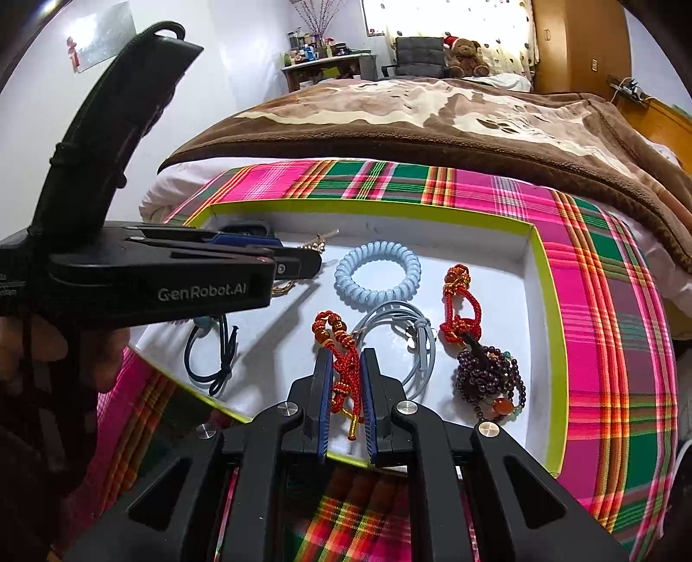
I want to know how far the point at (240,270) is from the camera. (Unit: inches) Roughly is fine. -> Around 3 inches.
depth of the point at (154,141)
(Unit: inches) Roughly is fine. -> Around 39 inches.
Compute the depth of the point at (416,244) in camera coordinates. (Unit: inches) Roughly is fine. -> Around 7 inches.
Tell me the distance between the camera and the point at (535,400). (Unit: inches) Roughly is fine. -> Around 4 inches.
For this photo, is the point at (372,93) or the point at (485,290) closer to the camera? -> The point at (485,290).
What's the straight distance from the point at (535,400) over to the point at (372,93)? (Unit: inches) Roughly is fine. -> Around 46 inches.
